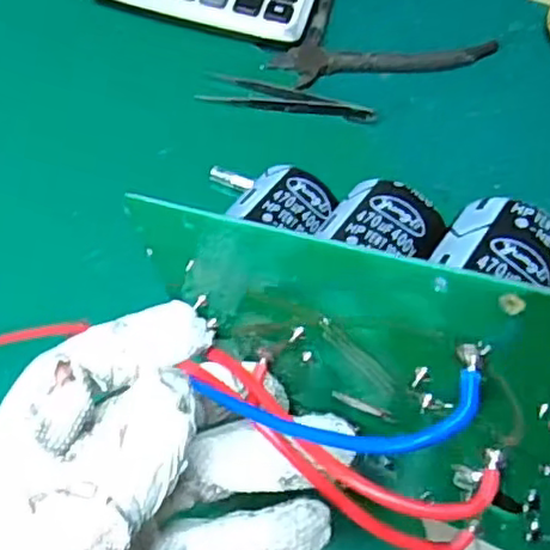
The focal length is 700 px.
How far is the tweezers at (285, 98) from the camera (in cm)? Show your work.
Edge pixels: (196, 95), (373, 121)
True size across the view ≈ 11.1 cm
Apparent size = √((373 - 196)² + (121 - 95)²) = 179 px
Depth = focal length × true size / apparent size = 700 × 11.1 / 179 = 43.4 cm
